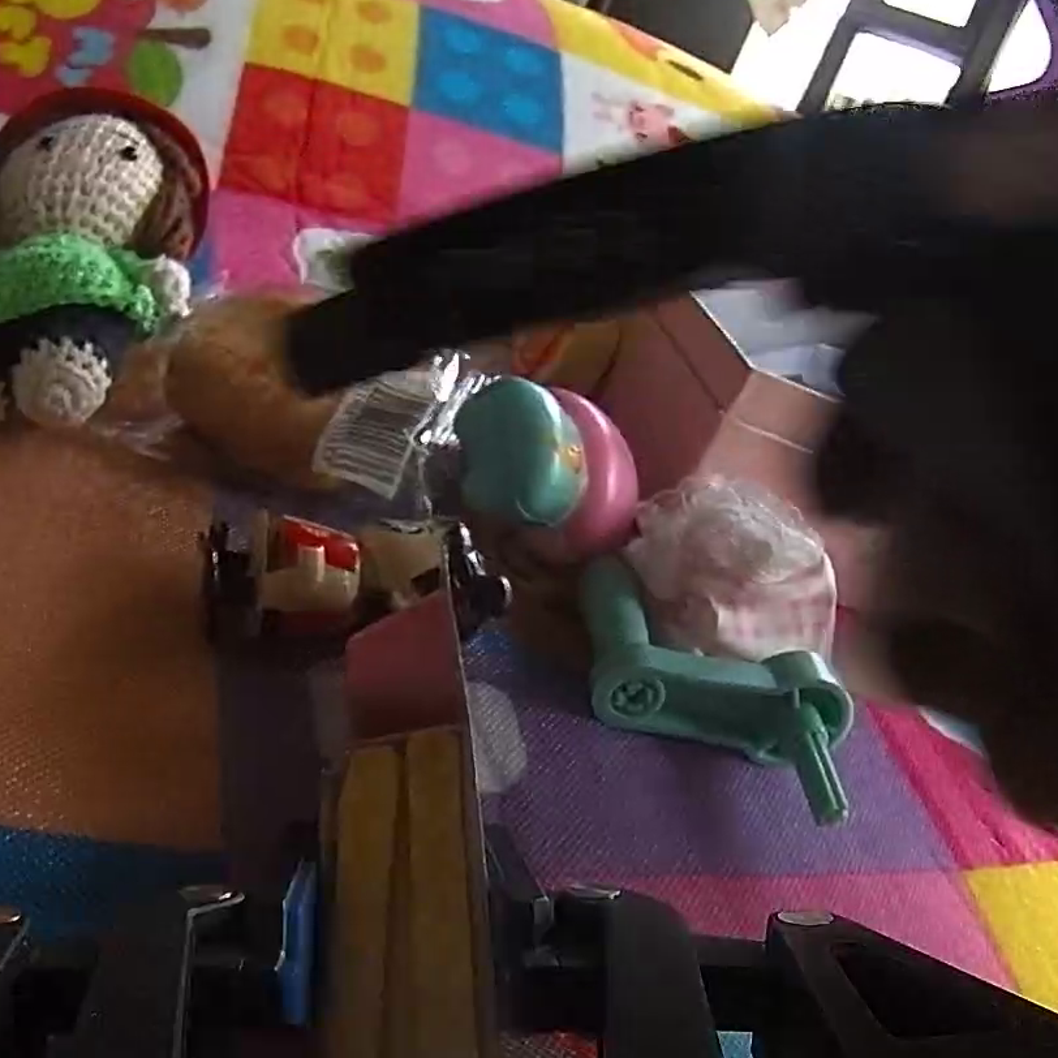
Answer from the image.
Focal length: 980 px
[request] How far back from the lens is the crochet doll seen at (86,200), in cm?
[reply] 25.5 centimetres
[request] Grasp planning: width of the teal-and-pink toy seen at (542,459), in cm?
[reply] 5.4 centimetres
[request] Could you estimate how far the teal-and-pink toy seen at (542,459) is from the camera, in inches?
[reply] 9.3 inches
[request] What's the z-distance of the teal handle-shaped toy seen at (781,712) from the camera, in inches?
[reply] 8.9 inches
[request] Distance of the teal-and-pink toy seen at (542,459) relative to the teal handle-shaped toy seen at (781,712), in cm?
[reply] 8.6 centimetres
